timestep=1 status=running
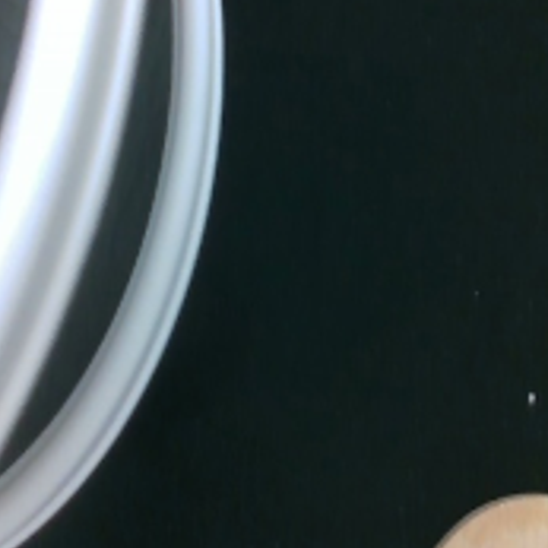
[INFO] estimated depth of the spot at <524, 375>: 31 centimetres.
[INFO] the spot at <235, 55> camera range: 32 centimetres.
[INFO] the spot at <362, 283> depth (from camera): 31 centimetres.
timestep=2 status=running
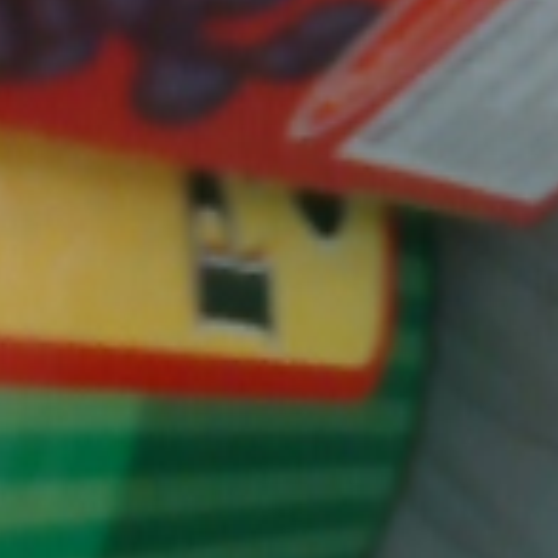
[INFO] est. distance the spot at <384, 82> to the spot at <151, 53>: 2 centimetres.
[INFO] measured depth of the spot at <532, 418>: 14 centimetres.
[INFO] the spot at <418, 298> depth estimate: 14 centimetres.
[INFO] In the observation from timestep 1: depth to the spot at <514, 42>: 32 centimetres.
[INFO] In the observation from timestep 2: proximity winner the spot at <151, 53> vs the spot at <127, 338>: The spot at <151, 53>.
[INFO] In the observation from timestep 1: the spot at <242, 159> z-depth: 32 centimetres.
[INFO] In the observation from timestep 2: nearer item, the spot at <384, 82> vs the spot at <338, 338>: The spot at <384, 82>.
